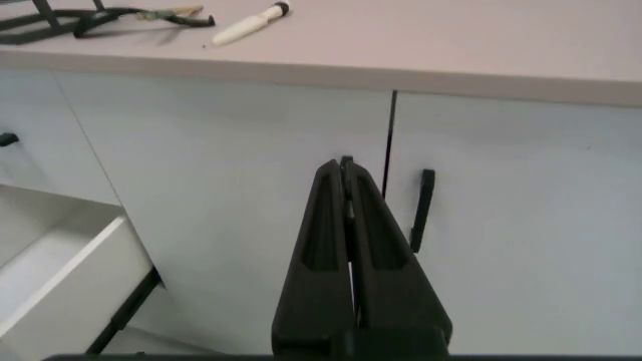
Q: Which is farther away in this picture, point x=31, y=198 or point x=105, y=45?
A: Point x=31, y=198 is more distant.
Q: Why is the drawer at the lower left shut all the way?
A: It isn't shut; the drawer at the lower left is pulled open.
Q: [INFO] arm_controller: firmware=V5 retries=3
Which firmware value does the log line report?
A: The log line reports firmware V5.
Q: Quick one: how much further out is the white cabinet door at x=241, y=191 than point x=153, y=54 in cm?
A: The white cabinet door at x=241, y=191 sits 7.7 cm further back.
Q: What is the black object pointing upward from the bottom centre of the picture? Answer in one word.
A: Gripper
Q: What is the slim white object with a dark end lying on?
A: On the countertop
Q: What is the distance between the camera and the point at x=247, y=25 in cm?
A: It's about 36.6 cm away.
